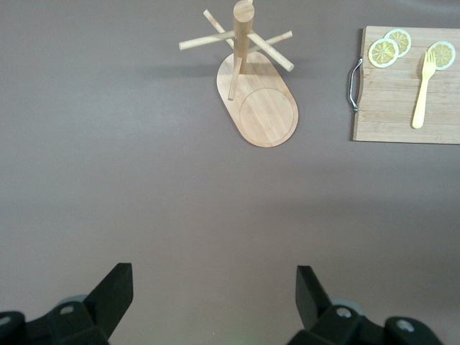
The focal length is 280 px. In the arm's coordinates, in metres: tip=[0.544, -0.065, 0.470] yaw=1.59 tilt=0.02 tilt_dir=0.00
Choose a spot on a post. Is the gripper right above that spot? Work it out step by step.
Post: pixel (243, 11)
Going straight down, the gripper lands at: (228, 179)
Error right in the picture ≈ 0.027 m
Error up in the picture ≈ 0.232 m
Picture right, in the arm's axes = (cos(yaw), sin(yaw)) = (cos(1.59), sin(1.59)) = (-0.019, 1.000)
Picture up, in the arm's axes = (-sin(yaw), cos(yaw)) = (-1.000, -0.019)
Move = error right × picture right + error up × picture up = 0.027 × (-0.019, 1.000) + 0.232 × (-1.000, -0.019) = (-0.233, 0.023) m
Target = tip + move = (0.544, -0.065) + (-0.233, 0.023) = (0.311, -0.042) m
Length of the move = √((-0.233)² + 0.023²) = 0.234 m
Lined up (within 0.02 m)? 0.234 ≥ 0.02, so no
